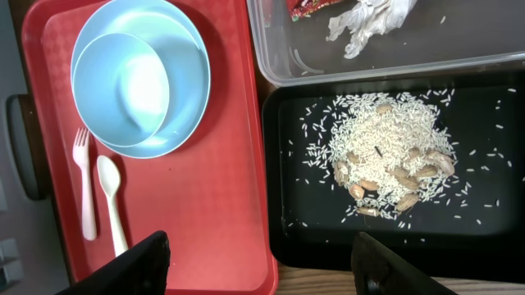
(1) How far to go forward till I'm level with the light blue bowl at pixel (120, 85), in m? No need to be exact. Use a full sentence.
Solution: The forward offset of the light blue bowl at pixel (120, 85) from the gripper's fingertips along the approach axis is 0.26 m.
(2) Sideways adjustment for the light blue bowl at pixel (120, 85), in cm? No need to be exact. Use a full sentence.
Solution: The side-to-side move that centers the gripper on the light blue bowl at pixel (120, 85) is 17 cm left.
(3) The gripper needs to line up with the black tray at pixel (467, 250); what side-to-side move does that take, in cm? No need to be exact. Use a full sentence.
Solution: To line the gripper up with the black tray at pixel (467, 250), it needs to move 21 cm right.
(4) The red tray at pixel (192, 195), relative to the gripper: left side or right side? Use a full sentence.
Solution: In this image, the red tray at pixel (192, 195) sits on the gripper's left.
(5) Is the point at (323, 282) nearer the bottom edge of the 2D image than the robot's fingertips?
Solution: Yes.
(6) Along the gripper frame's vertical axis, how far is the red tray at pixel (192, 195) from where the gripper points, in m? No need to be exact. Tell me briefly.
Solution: The gripper should go 0.12 m down.
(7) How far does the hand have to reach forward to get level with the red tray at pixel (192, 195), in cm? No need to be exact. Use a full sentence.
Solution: Along where the gripper points, the separation between its tips and the red tray at pixel (192, 195) is 20 cm.
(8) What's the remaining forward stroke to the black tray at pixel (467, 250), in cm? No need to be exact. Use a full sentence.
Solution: The gripper's remaining advance to be level with the black tray at pixel (467, 250) is 13 cm.
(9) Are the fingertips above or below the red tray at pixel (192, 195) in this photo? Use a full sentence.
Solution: In the photo, the fingertips are below the red tray at pixel (192, 195).
